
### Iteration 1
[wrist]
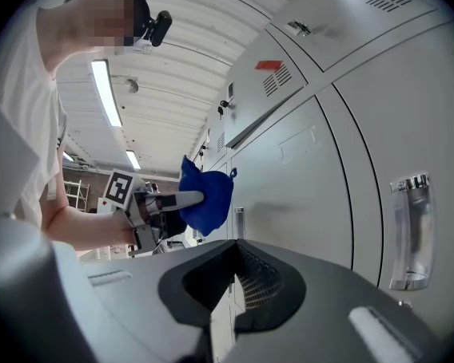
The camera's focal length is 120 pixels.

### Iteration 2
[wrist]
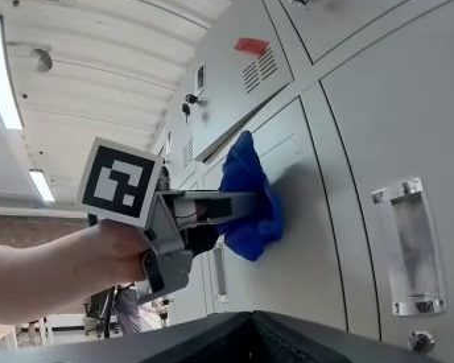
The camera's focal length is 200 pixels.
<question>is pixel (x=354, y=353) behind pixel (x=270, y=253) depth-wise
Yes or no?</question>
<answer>No.</answer>
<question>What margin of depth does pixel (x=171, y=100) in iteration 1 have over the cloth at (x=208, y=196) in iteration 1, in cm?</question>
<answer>141.1</answer>
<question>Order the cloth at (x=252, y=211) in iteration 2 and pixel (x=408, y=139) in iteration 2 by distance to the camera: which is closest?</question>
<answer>pixel (x=408, y=139) in iteration 2</answer>
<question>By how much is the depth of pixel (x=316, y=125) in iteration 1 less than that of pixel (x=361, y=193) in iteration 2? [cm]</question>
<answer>2.3</answer>
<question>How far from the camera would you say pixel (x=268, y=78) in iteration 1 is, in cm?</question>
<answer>21.7</answer>
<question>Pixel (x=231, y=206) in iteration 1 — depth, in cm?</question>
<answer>32.2</answer>
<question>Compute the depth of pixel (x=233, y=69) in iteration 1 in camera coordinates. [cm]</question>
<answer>40.8</answer>
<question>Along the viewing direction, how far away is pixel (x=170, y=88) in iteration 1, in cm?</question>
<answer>142.8</answer>
